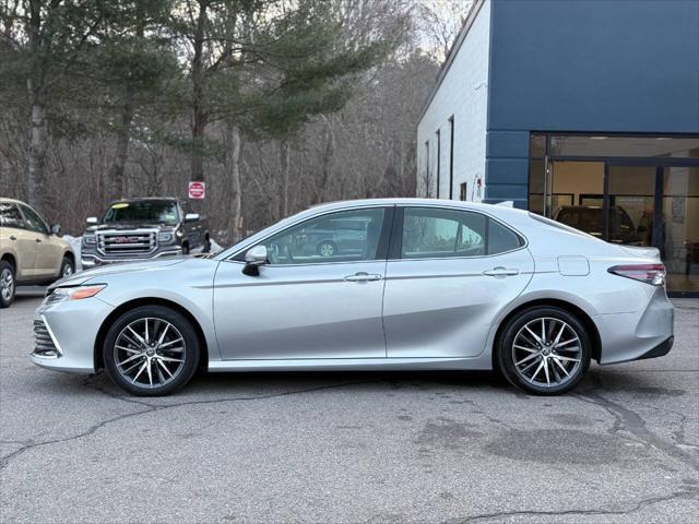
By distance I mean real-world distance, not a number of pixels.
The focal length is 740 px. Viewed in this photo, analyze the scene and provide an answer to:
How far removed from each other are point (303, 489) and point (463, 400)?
87.0 inches

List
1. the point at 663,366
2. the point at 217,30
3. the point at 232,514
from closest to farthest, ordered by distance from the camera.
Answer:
the point at 232,514, the point at 663,366, the point at 217,30

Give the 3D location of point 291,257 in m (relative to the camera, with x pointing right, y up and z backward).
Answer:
(-0.47, 0.04, -5.88)

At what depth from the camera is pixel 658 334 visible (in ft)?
19.5

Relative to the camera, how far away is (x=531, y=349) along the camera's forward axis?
587 centimetres

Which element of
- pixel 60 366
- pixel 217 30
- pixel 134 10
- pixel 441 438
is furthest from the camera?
pixel 217 30

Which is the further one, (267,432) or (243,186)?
(243,186)

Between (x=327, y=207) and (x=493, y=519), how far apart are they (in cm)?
309

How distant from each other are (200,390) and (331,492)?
8.08ft

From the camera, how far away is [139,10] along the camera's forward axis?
62.1 feet

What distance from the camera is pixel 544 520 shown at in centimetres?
355

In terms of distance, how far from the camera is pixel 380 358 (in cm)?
582

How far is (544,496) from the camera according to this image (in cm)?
385

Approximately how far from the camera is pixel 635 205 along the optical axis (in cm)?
1348

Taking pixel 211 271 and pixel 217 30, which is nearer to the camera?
pixel 211 271

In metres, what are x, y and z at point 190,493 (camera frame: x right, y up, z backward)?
(-0.84, -1.22, -3.88)

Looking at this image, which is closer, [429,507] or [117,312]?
[429,507]

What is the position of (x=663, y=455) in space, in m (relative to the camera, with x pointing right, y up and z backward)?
(1.93, -1.19, -4.52)

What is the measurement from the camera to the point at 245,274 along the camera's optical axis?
5762mm

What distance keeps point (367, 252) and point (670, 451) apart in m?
2.59

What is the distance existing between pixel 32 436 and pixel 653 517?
3.79m

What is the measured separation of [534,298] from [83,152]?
1180 inches

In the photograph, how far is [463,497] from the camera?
12.6ft
